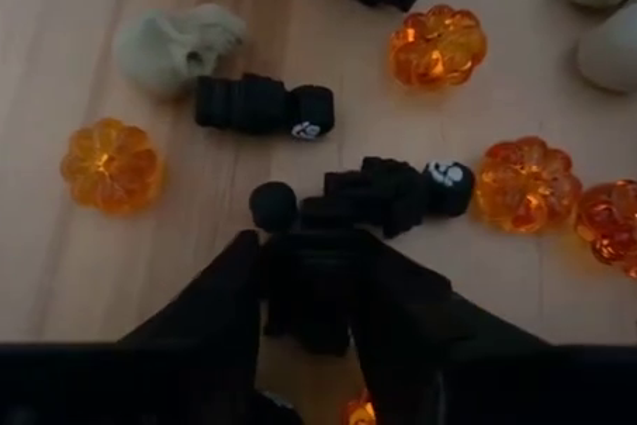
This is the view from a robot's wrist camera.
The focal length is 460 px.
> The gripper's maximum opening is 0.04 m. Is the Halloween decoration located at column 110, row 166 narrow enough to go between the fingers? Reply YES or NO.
YES.
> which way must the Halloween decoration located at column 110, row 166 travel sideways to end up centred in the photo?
Right.
